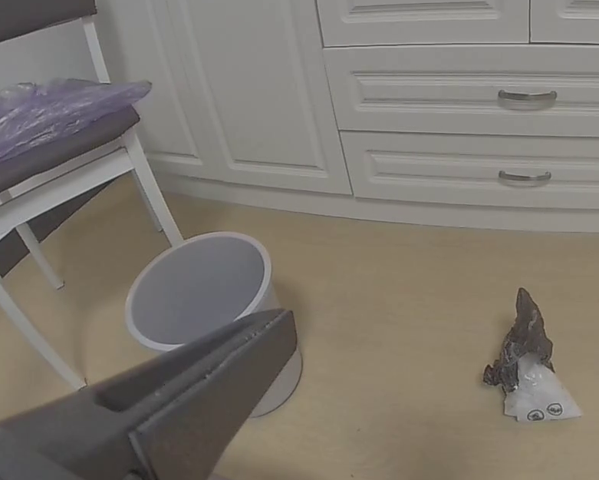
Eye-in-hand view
Determine the distance from point (518,237) to point (504,48). Use inches. Reply in plain English. Roughly 17.4 inches in a straight line.
Is point (252,448) further back in the scene than point (513,339)? Reply YES or NO. YES
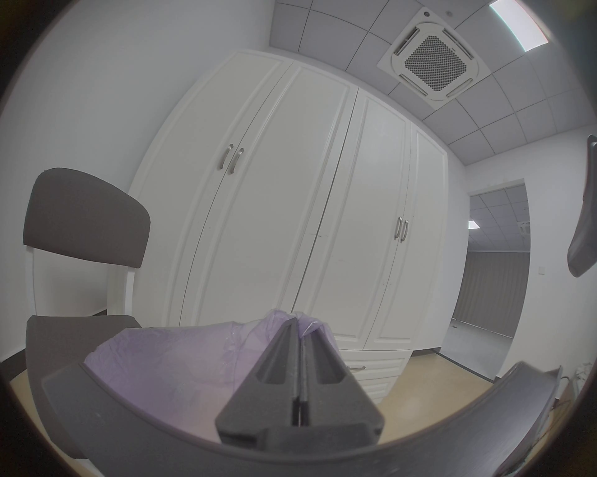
Determine the distance from point (432,185) to point (232,276). Use inches. Reply in plain English. Roughly 45.4 inches in a straight line.
Is point (427,173) further back in the scene than point (327,254)? Reply YES or NO. YES
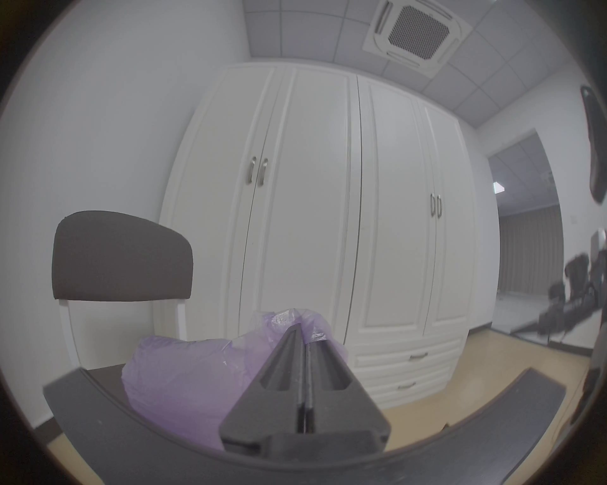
Determine the distance from point (266,242) to point (411,122). Use inches. Reply in plain English. Roughly 37.9 inches in a straight line.
Is point (411,122) further back in the scene than point (266,242)? Reply YES or NO. YES
